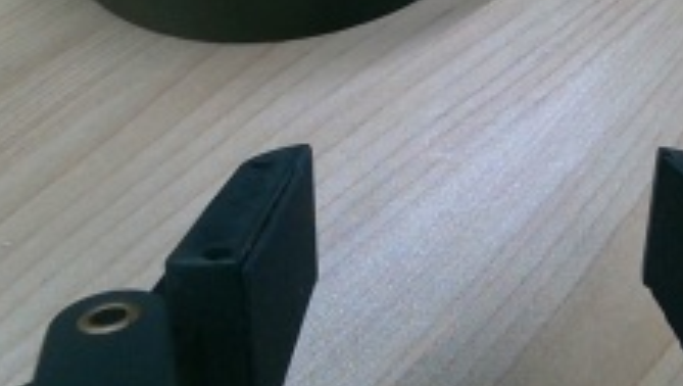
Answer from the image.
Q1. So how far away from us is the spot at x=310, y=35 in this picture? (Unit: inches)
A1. 7.1 in.

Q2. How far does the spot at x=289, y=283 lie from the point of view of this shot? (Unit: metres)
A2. 0.088 m from the camera.

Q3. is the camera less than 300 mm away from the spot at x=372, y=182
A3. Yes

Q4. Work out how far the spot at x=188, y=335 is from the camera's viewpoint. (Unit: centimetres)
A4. The spot at x=188, y=335 sits about 7.4 cm away.

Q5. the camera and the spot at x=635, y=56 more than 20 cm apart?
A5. No

